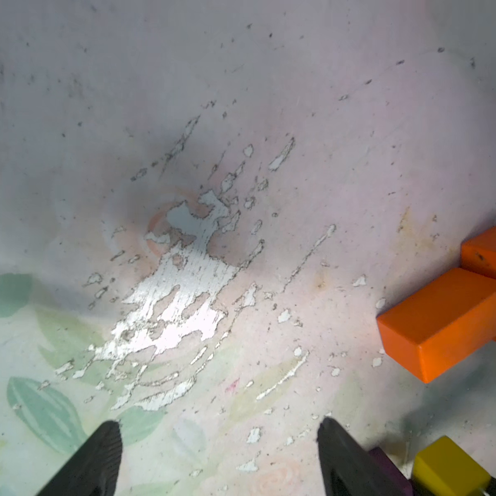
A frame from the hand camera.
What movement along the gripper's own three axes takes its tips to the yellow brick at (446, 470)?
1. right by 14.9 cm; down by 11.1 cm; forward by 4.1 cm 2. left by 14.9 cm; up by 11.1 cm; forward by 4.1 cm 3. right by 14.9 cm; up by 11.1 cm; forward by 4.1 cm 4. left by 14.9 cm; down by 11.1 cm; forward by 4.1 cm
1
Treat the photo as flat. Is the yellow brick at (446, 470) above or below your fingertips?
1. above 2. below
2
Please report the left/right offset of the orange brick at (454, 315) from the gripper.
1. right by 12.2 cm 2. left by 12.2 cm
1
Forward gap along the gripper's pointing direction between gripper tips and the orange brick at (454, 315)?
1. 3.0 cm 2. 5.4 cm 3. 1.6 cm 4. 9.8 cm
2
